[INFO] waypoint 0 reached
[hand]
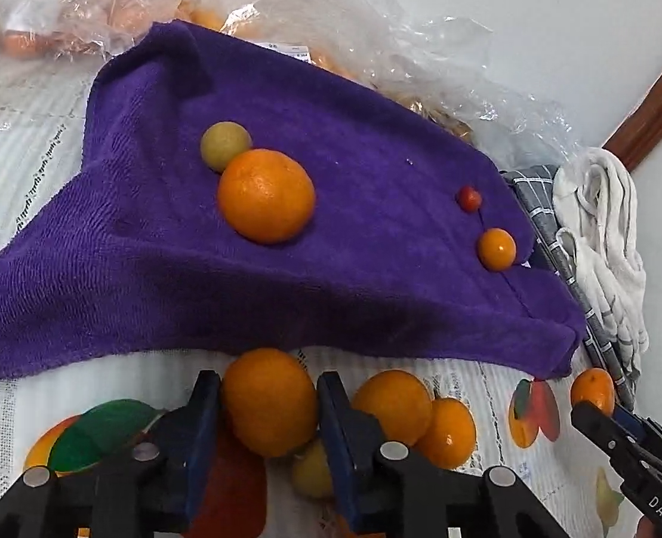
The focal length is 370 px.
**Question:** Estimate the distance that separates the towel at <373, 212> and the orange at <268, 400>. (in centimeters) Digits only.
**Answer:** 15.3

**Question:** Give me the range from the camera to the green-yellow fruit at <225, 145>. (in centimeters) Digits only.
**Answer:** 16.5

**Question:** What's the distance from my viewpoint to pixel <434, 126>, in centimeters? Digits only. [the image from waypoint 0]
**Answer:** 31.7

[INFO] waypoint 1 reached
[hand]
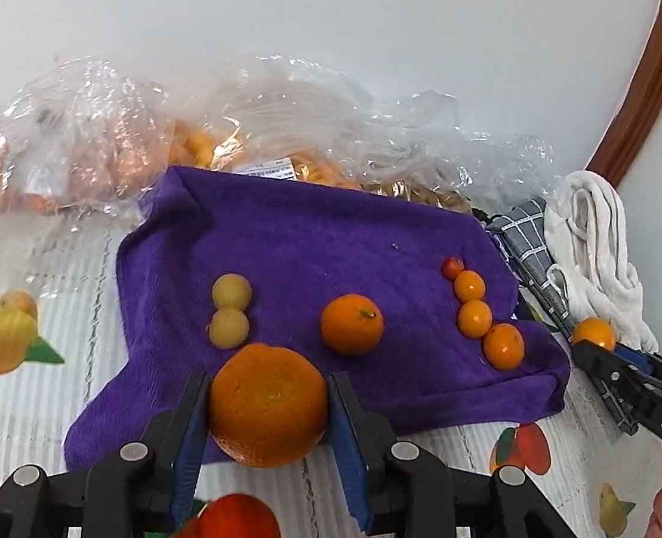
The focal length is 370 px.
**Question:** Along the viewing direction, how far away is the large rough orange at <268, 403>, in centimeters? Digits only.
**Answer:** 9.8

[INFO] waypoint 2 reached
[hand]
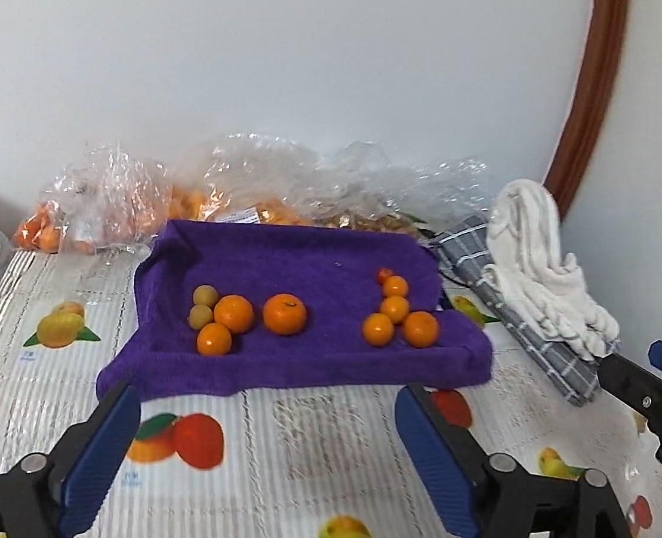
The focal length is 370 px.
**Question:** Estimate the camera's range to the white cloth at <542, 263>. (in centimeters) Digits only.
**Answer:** 44.2

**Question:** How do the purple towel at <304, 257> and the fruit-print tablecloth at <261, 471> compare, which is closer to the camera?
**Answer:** fruit-print tablecloth

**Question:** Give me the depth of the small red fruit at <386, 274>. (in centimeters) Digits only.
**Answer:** 45.6

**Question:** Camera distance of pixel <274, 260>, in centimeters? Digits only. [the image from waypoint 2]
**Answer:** 45.6

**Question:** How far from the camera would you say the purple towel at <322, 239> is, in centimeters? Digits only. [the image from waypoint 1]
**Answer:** 32.8

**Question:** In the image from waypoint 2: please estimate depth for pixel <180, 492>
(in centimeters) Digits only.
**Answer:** 22.0

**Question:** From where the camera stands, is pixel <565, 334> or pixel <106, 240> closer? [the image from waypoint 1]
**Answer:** pixel <106, 240>

